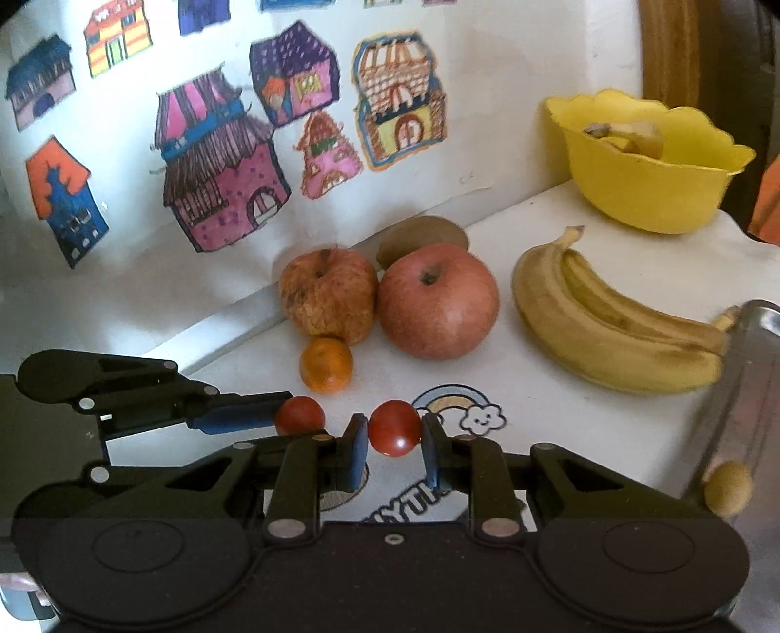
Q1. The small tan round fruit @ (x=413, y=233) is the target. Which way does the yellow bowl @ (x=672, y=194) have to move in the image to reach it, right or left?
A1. left

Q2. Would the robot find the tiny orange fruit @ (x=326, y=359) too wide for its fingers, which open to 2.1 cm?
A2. yes

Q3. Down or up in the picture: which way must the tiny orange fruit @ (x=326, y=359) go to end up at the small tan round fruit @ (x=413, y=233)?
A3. up

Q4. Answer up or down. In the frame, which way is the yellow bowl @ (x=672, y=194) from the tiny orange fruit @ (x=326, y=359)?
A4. up

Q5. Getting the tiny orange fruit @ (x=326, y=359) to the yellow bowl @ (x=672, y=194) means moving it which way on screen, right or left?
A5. right

